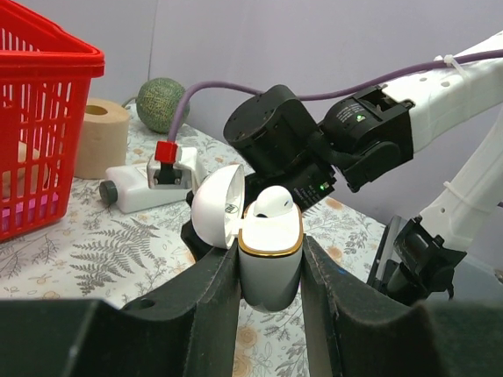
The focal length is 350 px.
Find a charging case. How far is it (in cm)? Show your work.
Position in the image: (269, 241)
Endpoints: (212, 172), (297, 289)
Size in pixels = sqrt((297 - 212)**2 + (289 - 172)**2) = 145 px
Physical size ~ 5.0 cm
Depth = focal length * physical size / size in pixels = 350 * 5.0 / 145 = 12.1 cm
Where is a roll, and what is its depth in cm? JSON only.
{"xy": [102, 145], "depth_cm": 55.4}
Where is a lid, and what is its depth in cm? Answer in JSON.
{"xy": [217, 206], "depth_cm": 11.0}
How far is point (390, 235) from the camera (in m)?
0.731
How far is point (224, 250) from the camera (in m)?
0.120
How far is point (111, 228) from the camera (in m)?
0.503
